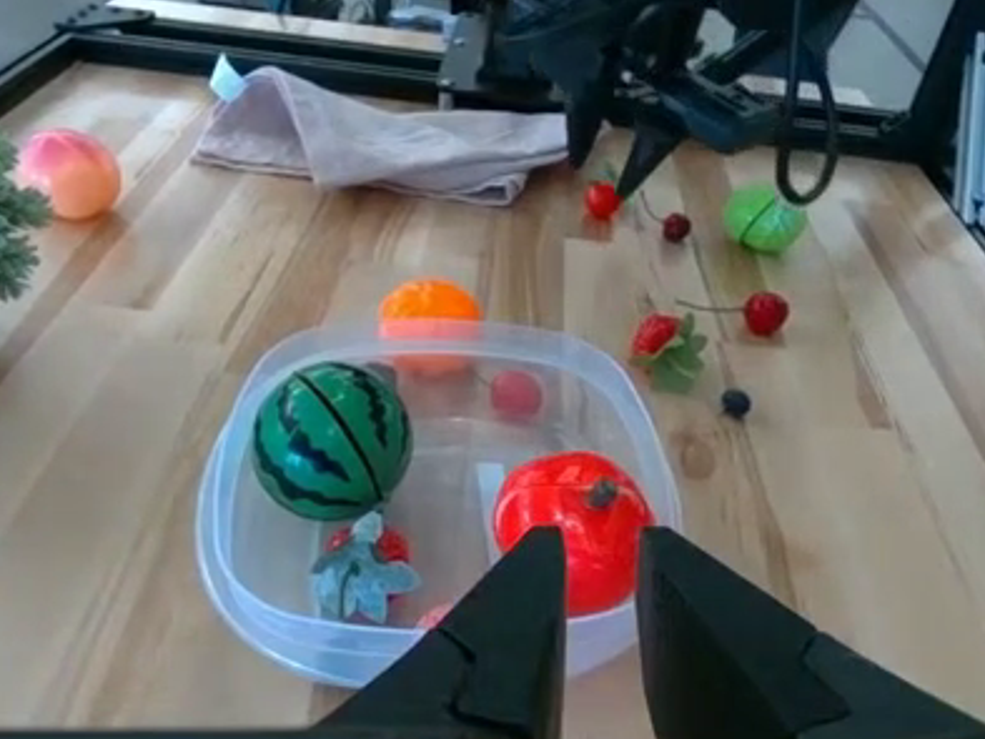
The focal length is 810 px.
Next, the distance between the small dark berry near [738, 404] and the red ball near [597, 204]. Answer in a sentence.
The real-world distance between the small dark berry near [738, 404] and the red ball near [597, 204] is approximately 215 mm.
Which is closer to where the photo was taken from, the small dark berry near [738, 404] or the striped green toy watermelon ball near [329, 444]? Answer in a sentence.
Looking at the small dark berry near [738, 404] and the striped green toy watermelon ball near [329, 444], the camera sits closer to the striped green toy watermelon ball.
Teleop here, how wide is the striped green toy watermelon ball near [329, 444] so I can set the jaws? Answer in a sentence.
The striped green toy watermelon ball near [329, 444] has a width of 59 mm.
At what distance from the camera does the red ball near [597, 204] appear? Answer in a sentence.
The range from the camera to the red ball near [597, 204] is 563 mm.
